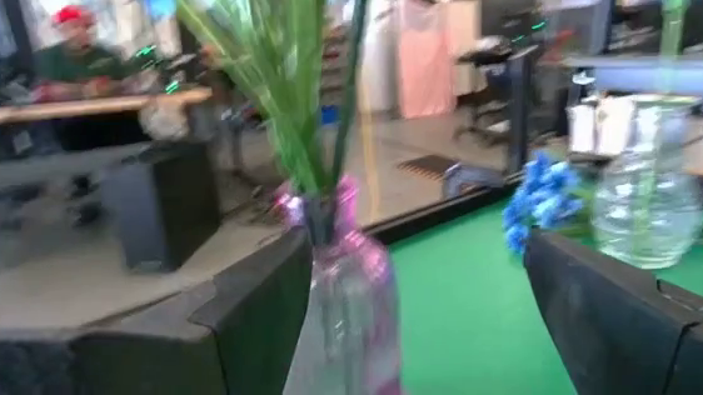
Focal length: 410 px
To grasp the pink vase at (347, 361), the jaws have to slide left.
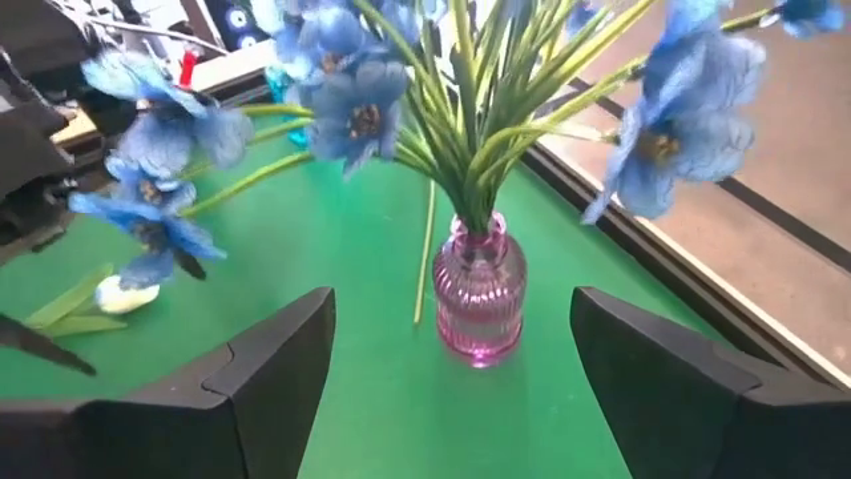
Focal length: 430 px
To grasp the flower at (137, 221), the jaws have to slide left.
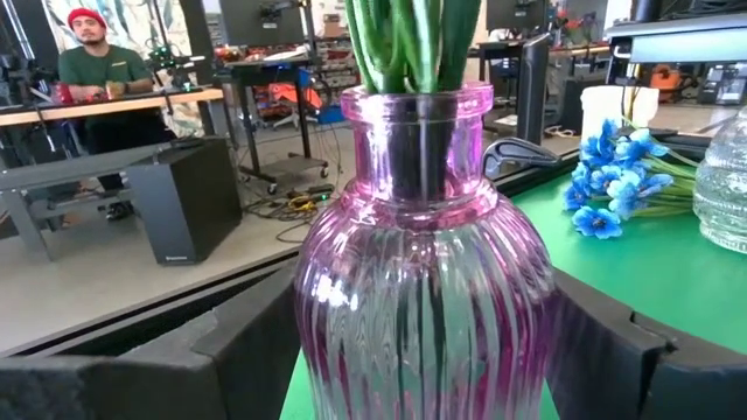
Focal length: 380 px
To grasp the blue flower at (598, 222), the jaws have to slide right.
